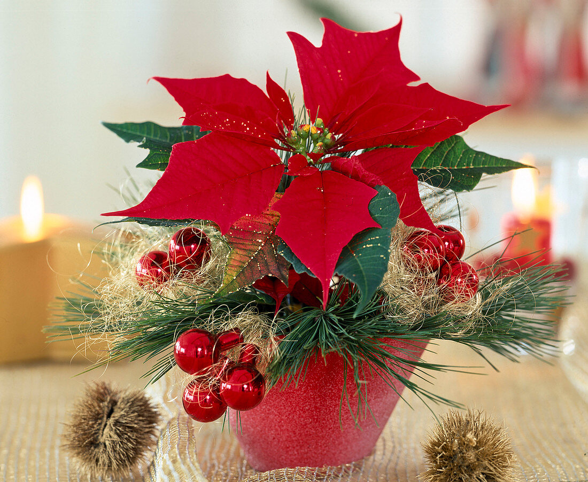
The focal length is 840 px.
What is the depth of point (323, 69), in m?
0.459
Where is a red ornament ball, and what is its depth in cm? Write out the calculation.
Location: (242, 387)
Endpoints: (240, 364), (244, 410)
Span in the image = sqrt((244 - 240)^2 + (410 - 364)^2) = 46 px
True span: about 2.3 cm
Depth = focal length * true span / span in the image = 840 * 2.3 / 46 = 42.0 cm
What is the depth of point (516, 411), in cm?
60.5
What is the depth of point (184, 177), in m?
0.420
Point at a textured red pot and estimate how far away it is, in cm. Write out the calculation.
Location: (318, 416)
Endpoints: (245, 451), (426, 344)
Span in the image = sqrt((426 - 245)^2 + (451 - 344)^2) = 210 px
True span: about 11.8 cm
Depth = focal length * true span / span in the image = 840 * 11.8 / 210 = 47.2 cm
